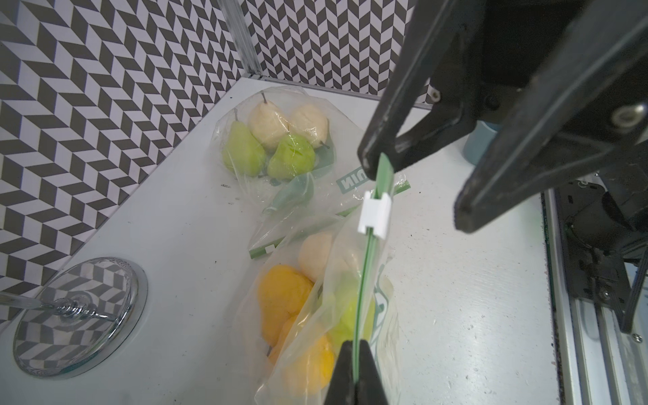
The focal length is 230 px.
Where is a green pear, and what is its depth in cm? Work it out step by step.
Location: (244, 154)
Edge pixels: (226, 143), (265, 158)
Span in pixels = √((265 − 226)² + (158 − 143)²) = 42 px
True span ≈ 6.9 cm
Distance = focal length × true span ÷ span in pixels = 230 × 6.9 ÷ 42 = 37.8 cm
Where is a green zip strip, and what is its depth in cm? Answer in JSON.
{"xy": [257, 252], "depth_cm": 34.8}
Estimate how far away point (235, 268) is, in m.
0.34
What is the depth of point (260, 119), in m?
0.37
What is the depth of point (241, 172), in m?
0.40
